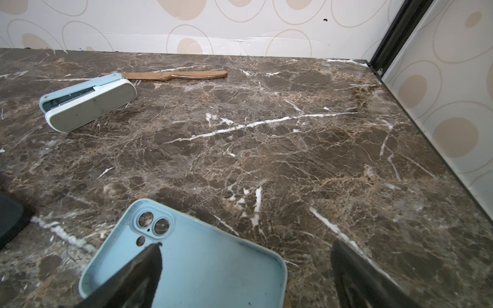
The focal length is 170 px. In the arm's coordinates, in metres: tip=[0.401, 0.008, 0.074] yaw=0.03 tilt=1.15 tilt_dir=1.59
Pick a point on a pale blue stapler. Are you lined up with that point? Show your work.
Pale blue stapler: at (87, 102)
Going straight down, the gripper lands at: (243, 267)
Offset right in the image ≈ -0.201 m
Offset up in the image ≈ 0.167 m
Image right, in the arm's axes = (cos(yaw), sin(yaw)) = (cos(0.03), sin(0.03)) = (1.000, 0.030)
Image up, in the arm's axes = (-sin(yaw), cos(yaw)) = (-0.030, 1.000)
Move = offset right · image right + offset up · image up = -0.201 · (1.000, 0.030) + 0.167 · (-0.030, 1.000) = (-0.206, 0.161) m
Goal = tip + move = (0.401, 0.008) + (-0.206, 0.161) = (0.195, 0.169) m
Distance to move = √((-0.206)² + 0.161²) = 0.261 m
Lined up (within 0.02 m)? 0.261 ≥ 0.02, so no
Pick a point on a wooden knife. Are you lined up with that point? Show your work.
Wooden knife: at (176, 75)
Going straight down, the gripper lands at: (243, 267)
Offset right in the image ≈ -0.117 m
Offset up in the image ≈ 0.265 m
Image right, in the arm's axes = (cos(yaw), sin(yaw)) = (cos(0.03), sin(0.03)) = (1.000, 0.030)
Image up, in the arm's axes = (-sin(yaw), cos(yaw)) = (-0.030, 1.000)
Move = offset right · image right + offset up · image up = -0.117 · (1.000, 0.030) + 0.265 · (-0.030, 1.000) = (-0.125, 0.261) m
Goal = tip + move = (0.401, 0.008) + (-0.125, 0.261) = (0.276, 0.269) m
Distance to move = √((-0.125)² + 0.261²) = 0.289 m
Lined up (within 0.02 m)? 0.289 ≥ 0.02, so no
